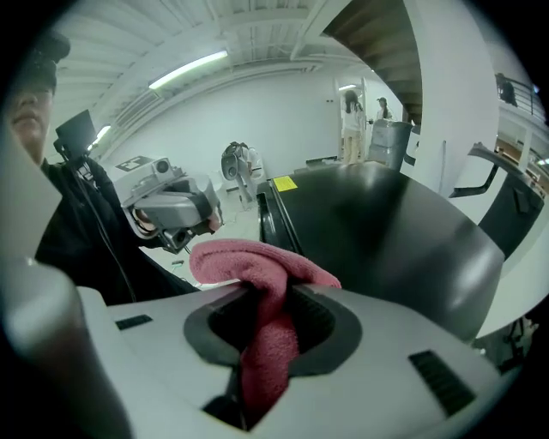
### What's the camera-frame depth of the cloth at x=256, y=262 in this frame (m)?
0.09 m

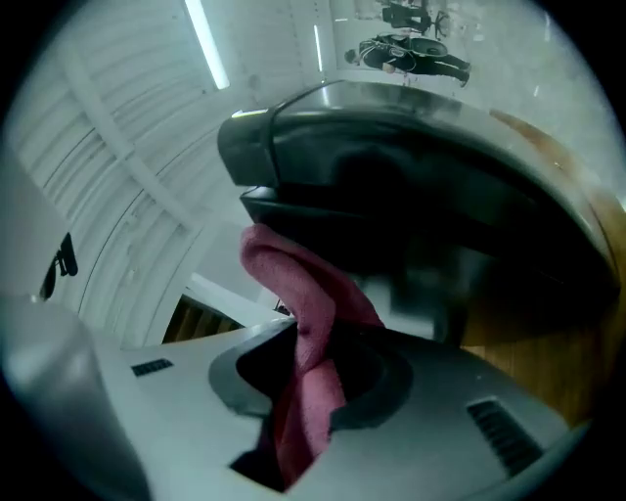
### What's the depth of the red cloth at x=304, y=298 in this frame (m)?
0.09 m

